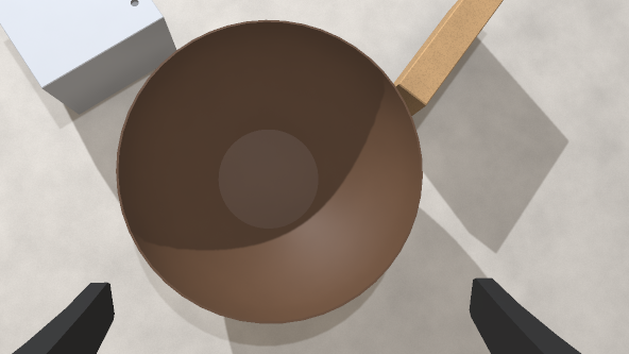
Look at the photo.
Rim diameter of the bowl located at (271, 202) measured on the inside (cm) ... 18.2 cm
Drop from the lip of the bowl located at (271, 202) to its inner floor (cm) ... 7.1 cm
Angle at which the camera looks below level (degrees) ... 79 deg
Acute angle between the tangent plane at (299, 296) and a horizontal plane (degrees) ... 59 deg
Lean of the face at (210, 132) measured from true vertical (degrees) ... 48 deg
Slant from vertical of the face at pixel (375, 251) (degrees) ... 27 deg
